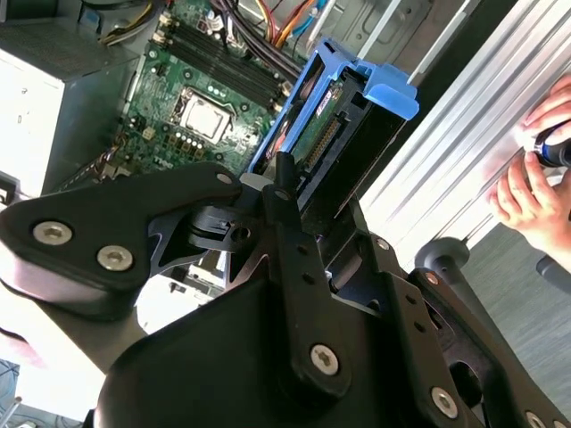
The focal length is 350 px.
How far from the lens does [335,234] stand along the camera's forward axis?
142mm

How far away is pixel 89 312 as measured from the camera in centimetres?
6.6

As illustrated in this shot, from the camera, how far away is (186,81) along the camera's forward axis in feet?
1.355

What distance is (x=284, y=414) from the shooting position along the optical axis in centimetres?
6.0

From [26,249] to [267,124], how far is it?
15.42 inches

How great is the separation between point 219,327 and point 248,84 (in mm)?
378

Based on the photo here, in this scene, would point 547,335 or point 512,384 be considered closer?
point 512,384

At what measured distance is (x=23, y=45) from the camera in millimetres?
293

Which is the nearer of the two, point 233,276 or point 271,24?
point 233,276

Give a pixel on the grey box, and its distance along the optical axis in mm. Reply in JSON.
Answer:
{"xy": [32, 126], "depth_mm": 302}

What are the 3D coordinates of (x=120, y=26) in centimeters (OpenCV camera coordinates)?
(-18.4, -20.8, 39.1)

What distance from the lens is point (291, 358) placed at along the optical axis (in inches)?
2.46

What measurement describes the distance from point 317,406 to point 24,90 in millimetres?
341

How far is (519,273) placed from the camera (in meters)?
1.609

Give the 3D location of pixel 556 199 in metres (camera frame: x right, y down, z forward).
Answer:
(0.340, -0.016, 0.438)

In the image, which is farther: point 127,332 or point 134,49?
point 134,49

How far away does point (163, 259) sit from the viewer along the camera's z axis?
10.0cm
